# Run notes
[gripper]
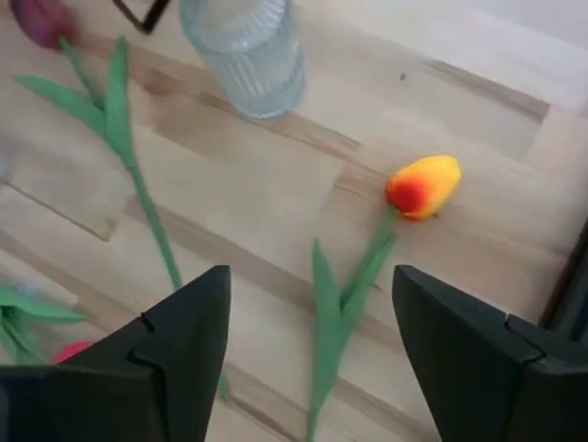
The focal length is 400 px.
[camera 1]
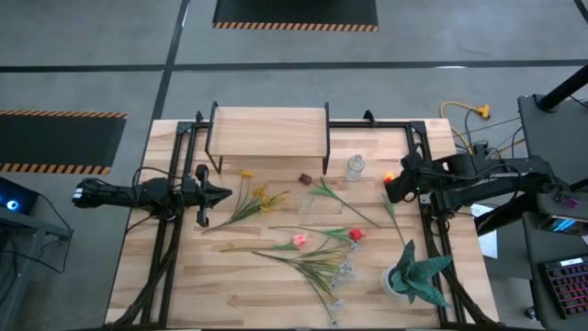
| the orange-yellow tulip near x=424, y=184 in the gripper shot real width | 1.3in |
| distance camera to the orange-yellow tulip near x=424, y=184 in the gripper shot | 9.5in |
